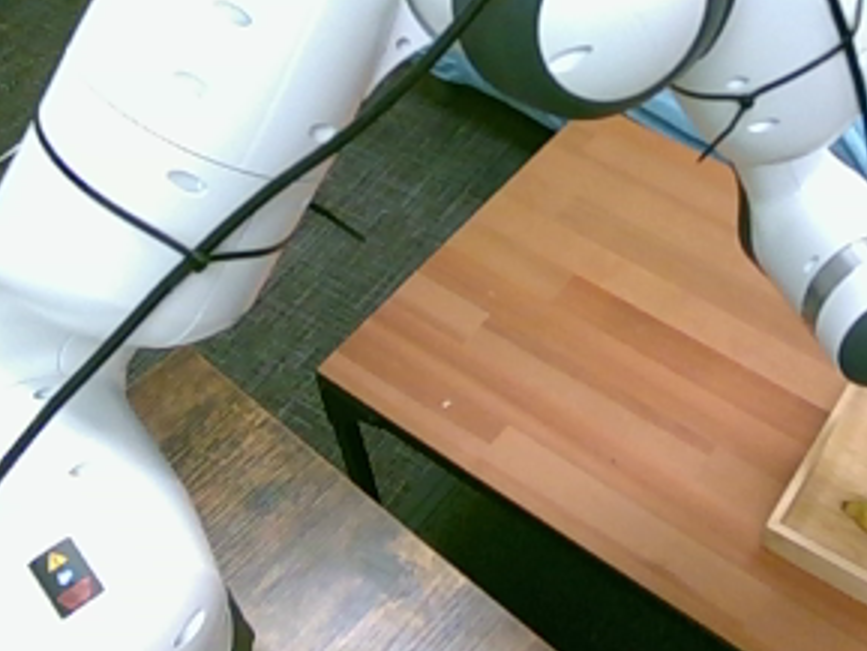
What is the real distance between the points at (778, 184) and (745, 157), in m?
0.17
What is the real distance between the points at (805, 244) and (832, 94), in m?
0.23
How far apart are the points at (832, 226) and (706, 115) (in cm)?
21.3
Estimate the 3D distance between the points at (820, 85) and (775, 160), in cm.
5.5
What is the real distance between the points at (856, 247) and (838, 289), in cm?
3.0
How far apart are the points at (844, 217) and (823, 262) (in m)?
0.04
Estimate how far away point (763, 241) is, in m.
0.81
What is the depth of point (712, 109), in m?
0.59
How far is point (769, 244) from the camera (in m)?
0.80
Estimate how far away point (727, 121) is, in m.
0.59
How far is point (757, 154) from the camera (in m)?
0.60
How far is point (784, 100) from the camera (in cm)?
56.8
